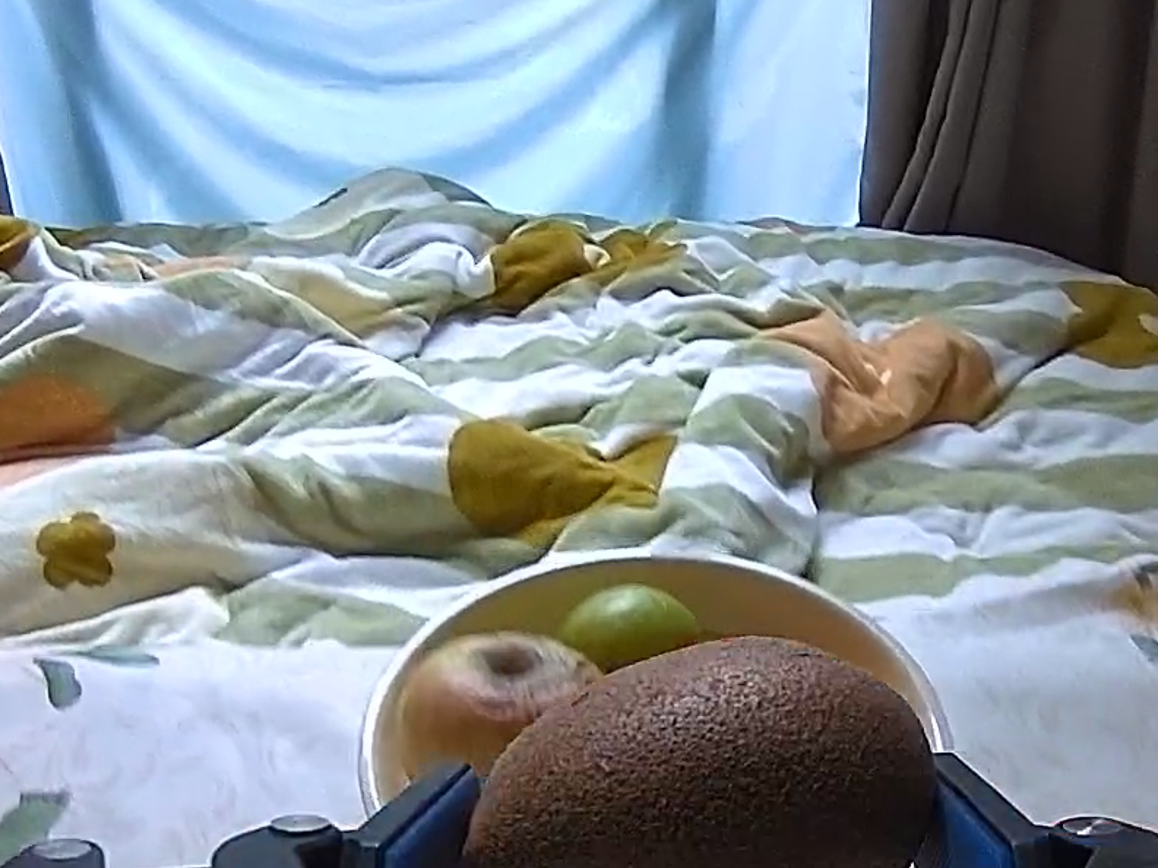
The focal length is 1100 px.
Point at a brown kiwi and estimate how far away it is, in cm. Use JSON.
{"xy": [742, 794], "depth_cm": 11.9}
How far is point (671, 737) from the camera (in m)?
0.12
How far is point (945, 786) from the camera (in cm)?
12.9
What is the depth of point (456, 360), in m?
1.04
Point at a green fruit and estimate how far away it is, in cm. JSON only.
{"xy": [627, 623], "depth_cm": 36.8}
